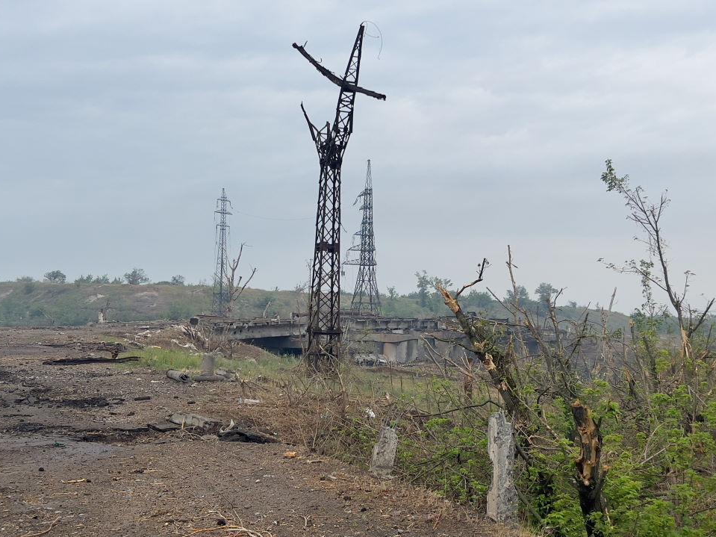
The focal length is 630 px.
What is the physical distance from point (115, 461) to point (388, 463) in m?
3.40

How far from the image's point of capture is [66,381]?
15.2 m

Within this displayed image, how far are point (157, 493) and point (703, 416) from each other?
6.26 meters

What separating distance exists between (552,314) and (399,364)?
3027cm

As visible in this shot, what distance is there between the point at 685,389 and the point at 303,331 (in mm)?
31127

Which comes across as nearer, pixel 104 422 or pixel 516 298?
pixel 516 298

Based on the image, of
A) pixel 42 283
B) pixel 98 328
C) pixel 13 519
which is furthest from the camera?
pixel 42 283

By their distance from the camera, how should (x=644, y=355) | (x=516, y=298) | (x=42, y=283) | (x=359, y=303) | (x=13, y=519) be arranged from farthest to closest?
(x=42, y=283) → (x=359, y=303) → (x=644, y=355) → (x=516, y=298) → (x=13, y=519)

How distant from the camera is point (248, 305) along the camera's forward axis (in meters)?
77.8

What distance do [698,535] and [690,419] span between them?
9.55 ft

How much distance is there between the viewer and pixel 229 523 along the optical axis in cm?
572

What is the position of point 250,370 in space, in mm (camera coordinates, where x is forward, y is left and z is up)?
(18628, 3172, -3002)

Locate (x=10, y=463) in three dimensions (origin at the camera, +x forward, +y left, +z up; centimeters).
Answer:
(767, 420, -235)

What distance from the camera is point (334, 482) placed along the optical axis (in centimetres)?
704

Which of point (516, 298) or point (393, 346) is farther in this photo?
point (393, 346)

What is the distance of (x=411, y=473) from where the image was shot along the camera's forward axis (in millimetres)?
7348

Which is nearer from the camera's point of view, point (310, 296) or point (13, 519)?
point (13, 519)

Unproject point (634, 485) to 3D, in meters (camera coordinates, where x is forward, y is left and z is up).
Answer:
(5.25, -2.33, -1.83)

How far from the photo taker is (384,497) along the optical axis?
21.5ft

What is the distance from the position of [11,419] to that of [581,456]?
934 cm

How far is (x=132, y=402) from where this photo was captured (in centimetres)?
1247

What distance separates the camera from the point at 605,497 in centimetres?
574

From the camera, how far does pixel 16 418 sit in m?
10.6
